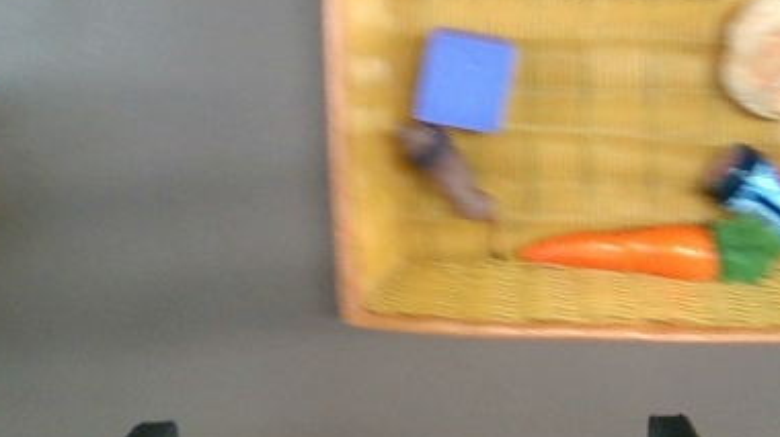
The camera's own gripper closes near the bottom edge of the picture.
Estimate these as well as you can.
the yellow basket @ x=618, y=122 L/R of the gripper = right
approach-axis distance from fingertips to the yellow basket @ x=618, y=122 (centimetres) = 41.5
